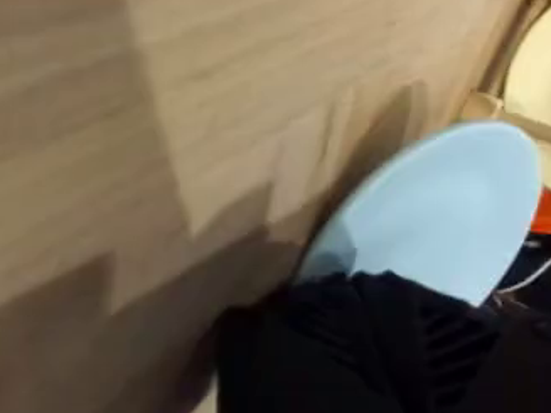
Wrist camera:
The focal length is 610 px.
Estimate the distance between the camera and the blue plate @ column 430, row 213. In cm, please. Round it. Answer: ~21 centimeters
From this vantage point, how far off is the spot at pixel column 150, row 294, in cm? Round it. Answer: ~11 centimeters
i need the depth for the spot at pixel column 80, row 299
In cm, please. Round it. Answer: ~9 centimeters
